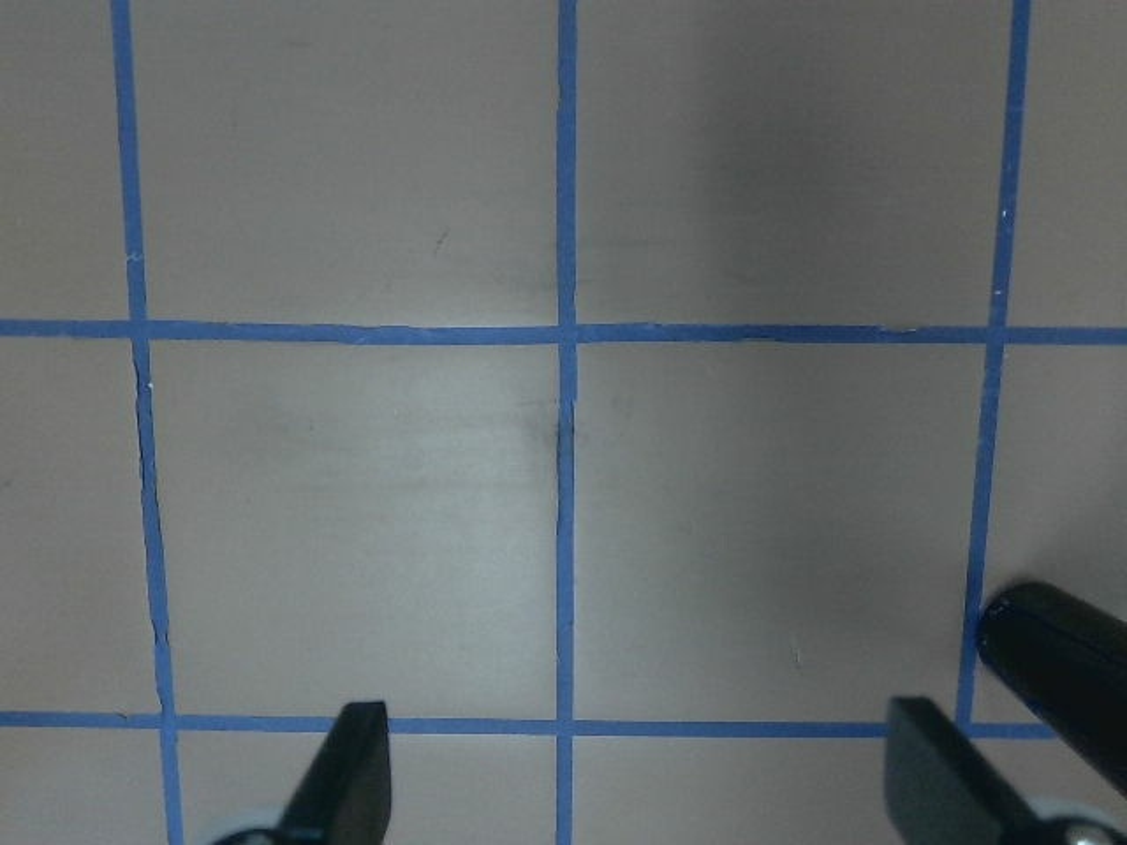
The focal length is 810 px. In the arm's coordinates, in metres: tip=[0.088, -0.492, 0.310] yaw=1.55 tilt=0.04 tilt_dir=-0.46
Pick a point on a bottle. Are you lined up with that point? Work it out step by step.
Bottle: pixel (1064, 662)
Spot straight below the gripper: (598, 450)
Offset right in the picture ~ 0.232 m
Offset up in the picture ~ -0.099 m
Picture right, in the arm's axes = (cos(yaw), sin(yaw)) = (cos(1.55), sin(1.55)) = (0.021, 1.000)
Picture up, in the arm's axes = (-sin(yaw), cos(yaw)) = (-1.000, 0.021)
Move = offset right * picture right + offset up * picture up = 0.232 * (0.021, 1.000) + (-0.099) * (-1.000, 0.021) = (0.104, 0.230) m
Target = tip + move = (0.088, -0.492) + (0.104, 0.230) = (0.192, -0.262) m
Length of the move = sqrt(0.104**2 + 0.230**2) = 0.252 m
Lined up (within 0.02 m)? 0.252 >= 0.02, so no
